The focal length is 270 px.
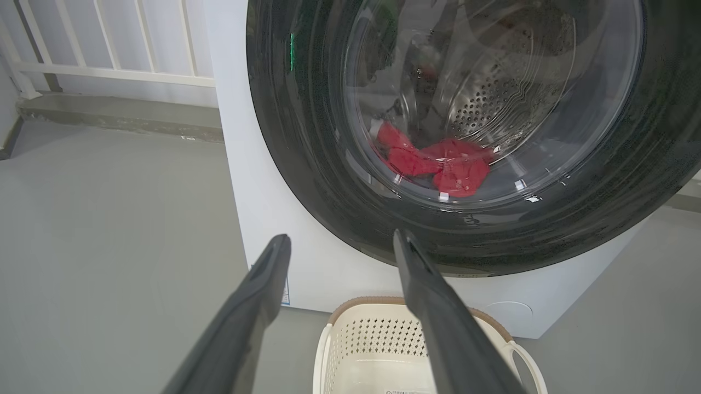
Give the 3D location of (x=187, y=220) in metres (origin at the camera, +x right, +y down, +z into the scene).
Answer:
(-0.423, 0.076, 0.693)

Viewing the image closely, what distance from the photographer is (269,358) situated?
439mm

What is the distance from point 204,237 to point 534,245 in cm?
66.3

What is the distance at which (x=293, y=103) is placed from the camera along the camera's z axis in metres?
0.27

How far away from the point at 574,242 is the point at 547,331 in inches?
13.64

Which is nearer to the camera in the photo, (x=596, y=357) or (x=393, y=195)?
(x=393, y=195)

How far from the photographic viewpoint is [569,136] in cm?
30.3

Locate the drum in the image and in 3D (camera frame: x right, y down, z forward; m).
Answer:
(493, 104), at (0.176, -0.107, 0.326)

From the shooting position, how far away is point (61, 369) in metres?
0.38

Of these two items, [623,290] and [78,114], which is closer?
[623,290]

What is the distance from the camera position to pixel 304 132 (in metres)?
0.29

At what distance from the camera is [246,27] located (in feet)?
0.77

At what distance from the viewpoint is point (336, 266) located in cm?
43.0

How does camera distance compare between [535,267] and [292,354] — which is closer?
[535,267]

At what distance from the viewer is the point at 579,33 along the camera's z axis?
253mm

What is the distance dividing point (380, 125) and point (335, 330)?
0.30 meters

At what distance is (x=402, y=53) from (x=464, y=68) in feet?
0.24

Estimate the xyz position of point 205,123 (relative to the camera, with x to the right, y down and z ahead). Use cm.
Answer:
(-54.5, -25.8, 100.8)
